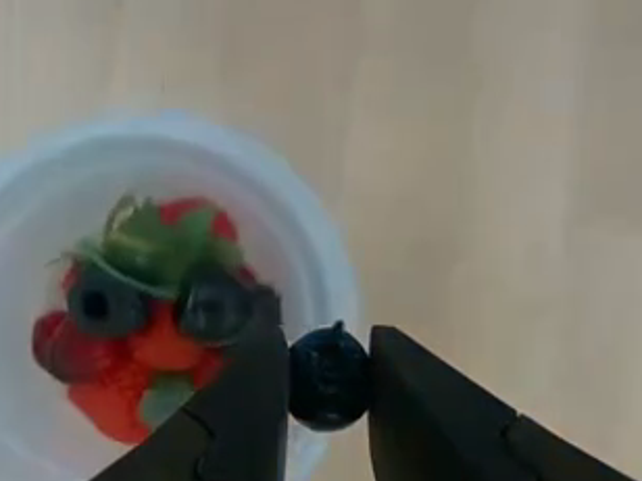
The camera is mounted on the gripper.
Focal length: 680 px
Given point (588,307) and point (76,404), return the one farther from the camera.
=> point (588,307)
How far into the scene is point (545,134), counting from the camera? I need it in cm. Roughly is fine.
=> ~28 centimeters
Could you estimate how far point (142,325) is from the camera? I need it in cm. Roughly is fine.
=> ~19 centimeters
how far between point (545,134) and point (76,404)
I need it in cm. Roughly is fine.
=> ~21 centimeters
